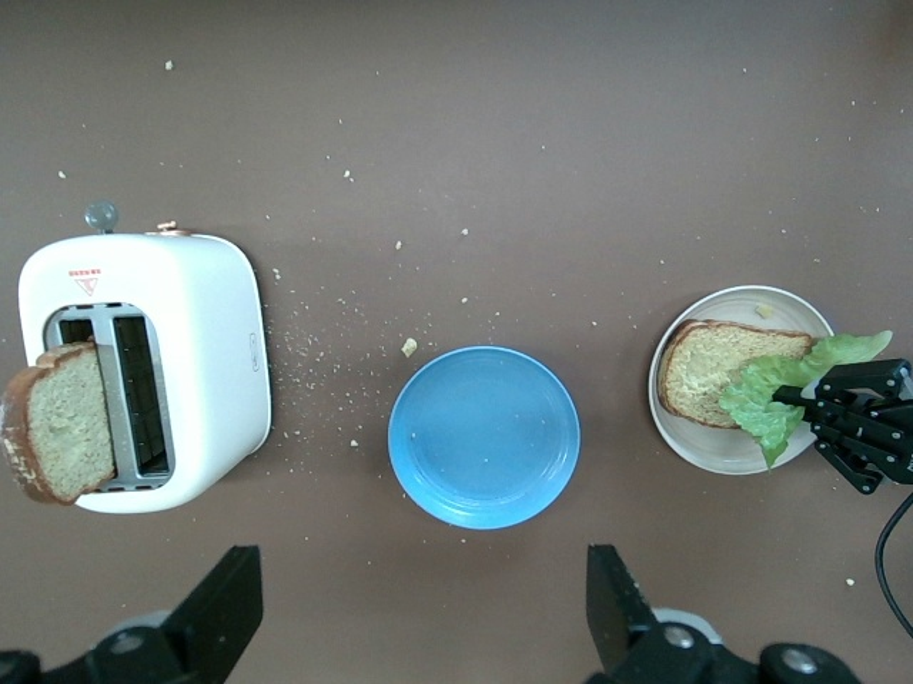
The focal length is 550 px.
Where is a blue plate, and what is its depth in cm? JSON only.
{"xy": [482, 421], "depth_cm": 58.4}
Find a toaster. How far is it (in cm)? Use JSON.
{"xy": [166, 299], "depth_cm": 41.1}
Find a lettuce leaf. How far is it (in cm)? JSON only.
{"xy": [768, 419], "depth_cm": 51.2}
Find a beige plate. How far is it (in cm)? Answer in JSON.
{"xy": [728, 452], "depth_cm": 58.4}
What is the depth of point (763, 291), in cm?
55.1
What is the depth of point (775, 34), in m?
0.53
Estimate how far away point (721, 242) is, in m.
0.56
